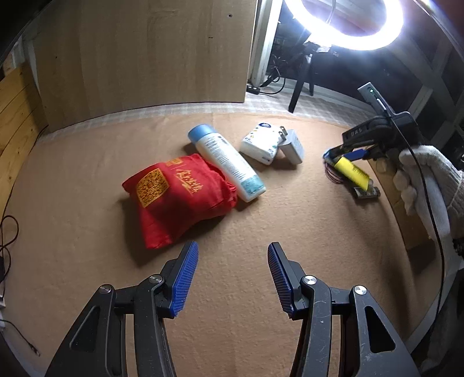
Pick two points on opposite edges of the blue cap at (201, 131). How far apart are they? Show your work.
True size ≈ 4.0 cm
Edges: (188, 138), (211, 126)
Size in the image = sqrt((211 - 188)^2 + (138 - 126)^2) = 26 px
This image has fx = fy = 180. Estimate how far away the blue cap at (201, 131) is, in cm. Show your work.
Distance = focal length * true size / size in the image = 180 * 4.0 / 26 = 27.7 cm
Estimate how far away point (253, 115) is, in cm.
34.9
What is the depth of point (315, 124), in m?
0.37
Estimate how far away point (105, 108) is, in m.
0.32
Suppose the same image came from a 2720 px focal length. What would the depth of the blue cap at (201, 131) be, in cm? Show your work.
Distance = focal length * true size / size in the image = 2720 * 4.0 / 26 = 418.5 cm
